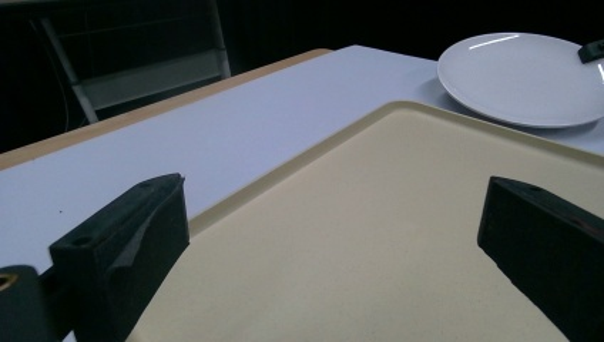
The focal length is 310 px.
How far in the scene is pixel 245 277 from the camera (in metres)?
0.21

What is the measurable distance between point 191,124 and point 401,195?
28.0 cm

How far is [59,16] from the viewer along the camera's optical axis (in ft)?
4.02

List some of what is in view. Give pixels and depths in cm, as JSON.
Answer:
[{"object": "plate", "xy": [520, 74], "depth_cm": 41.4}]

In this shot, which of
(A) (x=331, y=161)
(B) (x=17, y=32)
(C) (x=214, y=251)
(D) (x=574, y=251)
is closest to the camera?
(D) (x=574, y=251)

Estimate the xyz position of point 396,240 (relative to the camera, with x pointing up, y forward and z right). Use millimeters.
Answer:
(-52, 233, 71)

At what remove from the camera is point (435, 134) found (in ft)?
1.14

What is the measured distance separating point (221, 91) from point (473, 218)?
0.40 meters

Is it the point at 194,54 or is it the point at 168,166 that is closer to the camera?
the point at 168,166

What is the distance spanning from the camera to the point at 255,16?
1517 mm

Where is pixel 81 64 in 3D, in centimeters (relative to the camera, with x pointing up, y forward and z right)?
(47.9, 137.9, -99.1)

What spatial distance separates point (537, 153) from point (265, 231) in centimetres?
28.2

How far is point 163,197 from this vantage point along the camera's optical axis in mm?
77

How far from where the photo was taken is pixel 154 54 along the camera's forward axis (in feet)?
5.08

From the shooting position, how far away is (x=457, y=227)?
0.24 metres

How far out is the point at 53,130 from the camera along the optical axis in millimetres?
1411

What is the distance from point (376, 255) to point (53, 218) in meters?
0.27

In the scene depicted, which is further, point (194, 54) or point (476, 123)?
point (194, 54)
